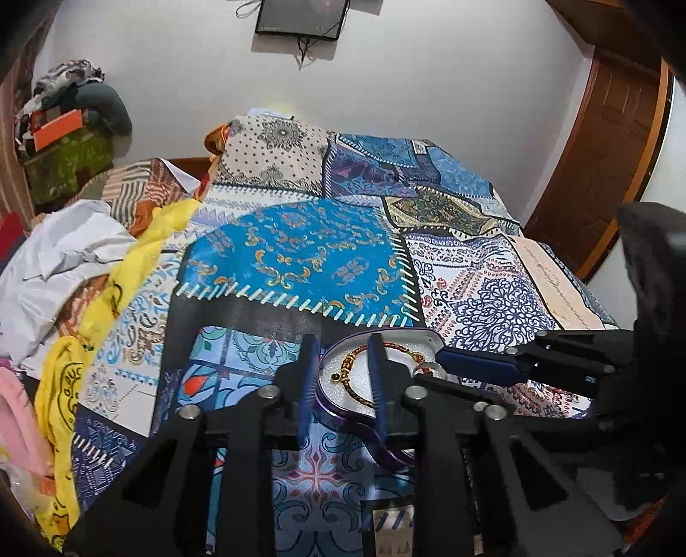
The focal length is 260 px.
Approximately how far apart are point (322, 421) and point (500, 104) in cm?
190.5

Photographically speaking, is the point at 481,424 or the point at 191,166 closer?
the point at 481,424

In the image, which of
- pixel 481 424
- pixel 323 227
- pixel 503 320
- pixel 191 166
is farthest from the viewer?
pixel 191 166

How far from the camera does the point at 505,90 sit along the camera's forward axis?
1129 mm

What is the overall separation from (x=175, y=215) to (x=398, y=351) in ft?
1.384

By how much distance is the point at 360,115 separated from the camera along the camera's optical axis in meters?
1.232

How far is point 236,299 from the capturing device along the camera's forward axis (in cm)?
19.3

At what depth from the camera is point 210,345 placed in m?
0.165

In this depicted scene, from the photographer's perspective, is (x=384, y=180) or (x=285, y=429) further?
(x=384, y=180)

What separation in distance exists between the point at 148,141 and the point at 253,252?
149.3 centimetres

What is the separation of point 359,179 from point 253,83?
973 mm

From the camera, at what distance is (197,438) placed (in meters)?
0.055

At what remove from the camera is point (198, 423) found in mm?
60

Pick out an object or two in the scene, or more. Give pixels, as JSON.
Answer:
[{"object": "bracelet", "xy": [360, 371]}]

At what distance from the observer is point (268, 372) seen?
167mm

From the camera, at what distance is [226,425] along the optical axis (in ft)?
0.213

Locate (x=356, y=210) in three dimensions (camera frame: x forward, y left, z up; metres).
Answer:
(0.401, -0.020, 0.102)

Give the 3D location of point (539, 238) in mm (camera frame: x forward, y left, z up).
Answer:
(1706, -1601, 314)
